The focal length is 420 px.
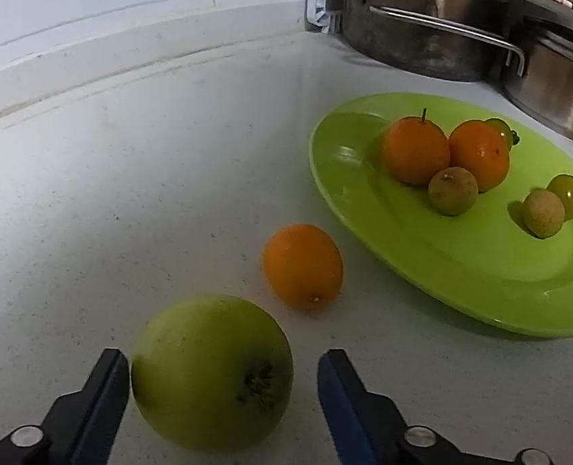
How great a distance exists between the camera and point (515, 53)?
0.35 m

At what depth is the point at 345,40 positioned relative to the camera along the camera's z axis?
18.58 inches

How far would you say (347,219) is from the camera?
0.610ft

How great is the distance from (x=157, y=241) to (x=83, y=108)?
184 mm

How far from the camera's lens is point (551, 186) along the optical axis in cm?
22.6

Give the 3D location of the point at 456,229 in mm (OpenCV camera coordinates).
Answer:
(94, -3, 214)

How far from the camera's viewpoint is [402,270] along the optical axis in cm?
16.5

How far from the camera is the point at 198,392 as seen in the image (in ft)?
0.32

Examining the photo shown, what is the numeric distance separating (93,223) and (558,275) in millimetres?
255

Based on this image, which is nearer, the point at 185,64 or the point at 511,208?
the point at 511,208

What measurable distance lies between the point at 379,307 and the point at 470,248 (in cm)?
6.7

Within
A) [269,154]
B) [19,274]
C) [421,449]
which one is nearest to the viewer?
[421,449]

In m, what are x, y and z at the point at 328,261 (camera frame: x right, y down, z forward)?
(0.017, 0.011, 0.162)

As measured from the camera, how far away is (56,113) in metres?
0.30

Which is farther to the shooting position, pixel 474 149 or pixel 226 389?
pixel 474 149

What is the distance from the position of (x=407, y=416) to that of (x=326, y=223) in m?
0.11

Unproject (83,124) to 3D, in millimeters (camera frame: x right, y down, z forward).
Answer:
(-153, -86, 284)

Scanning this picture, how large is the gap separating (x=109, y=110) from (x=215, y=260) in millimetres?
191

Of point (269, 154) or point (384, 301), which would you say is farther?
point (269, 154)

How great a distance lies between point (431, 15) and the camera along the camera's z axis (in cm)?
35.3

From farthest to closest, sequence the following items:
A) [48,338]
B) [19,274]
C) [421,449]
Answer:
[19,274] > [48,338] > [421,449]

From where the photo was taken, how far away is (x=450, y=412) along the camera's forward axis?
0.463 feet

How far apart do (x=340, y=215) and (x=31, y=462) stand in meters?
0.16
